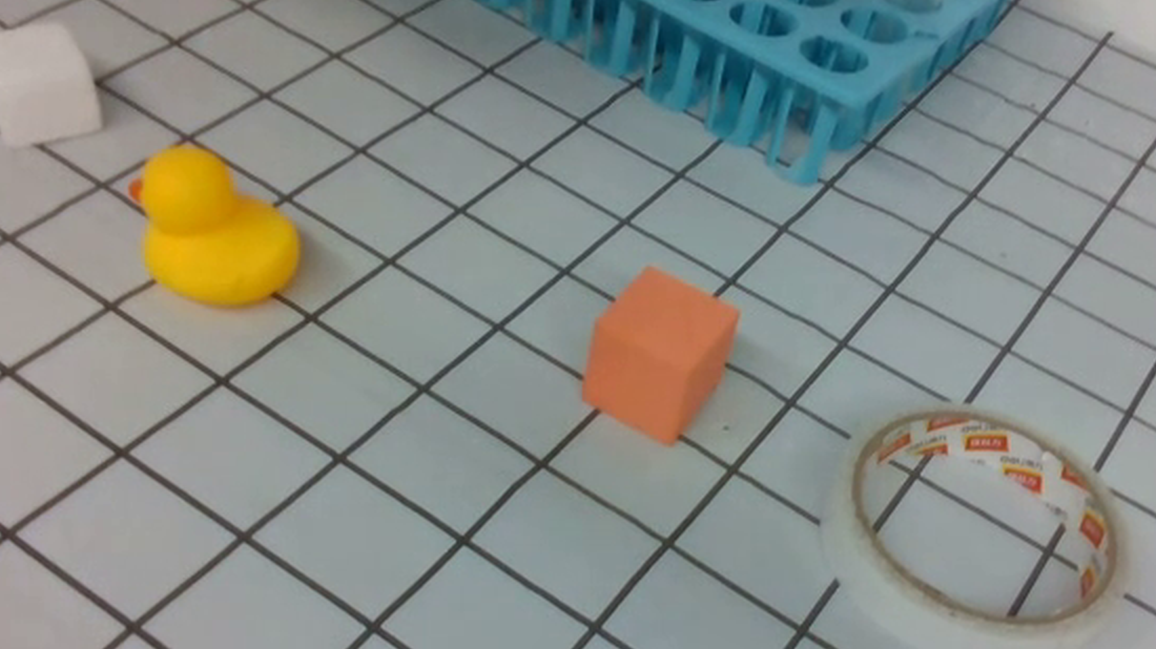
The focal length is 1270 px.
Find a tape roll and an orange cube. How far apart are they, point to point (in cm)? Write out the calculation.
Tape roll: pixel (963, 635), depth ≈ 37.8 cm
Orange cube: pixel (665, 335), depth ≈ 40.0 cm
Difference in the image plane ≈ 12.7 cm
Depth difference = 40.0 - 37.8 = 2.2 cm
Distance = √(difference in the image plane² + depth difference²) = √(12.7² + 2.2²) = 12.9 cm
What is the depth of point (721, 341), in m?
0.41
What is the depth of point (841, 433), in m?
0.44
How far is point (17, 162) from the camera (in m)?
0.46
